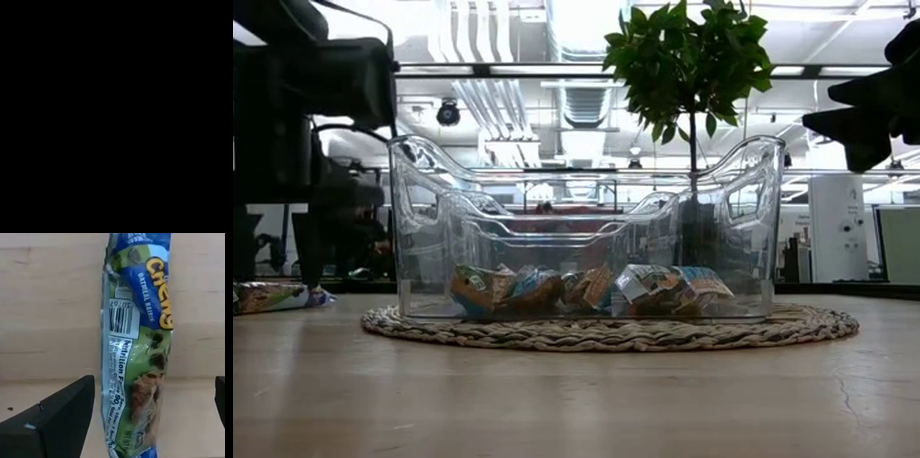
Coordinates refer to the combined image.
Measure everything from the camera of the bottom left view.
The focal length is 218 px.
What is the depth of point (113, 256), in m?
0.100
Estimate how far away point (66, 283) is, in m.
0.119
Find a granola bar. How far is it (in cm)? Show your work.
Location: (136, 345)
Endpoints: (101, 345), (170, 345)
Span in pixels = 170 - 101 = 69 px
Actual span ≈ 3.6 cm
Distance from the camera = focal length × actual span / span in pixels = 218 × 3.6 / 69 = 11.4 cm
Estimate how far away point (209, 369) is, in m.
0.128
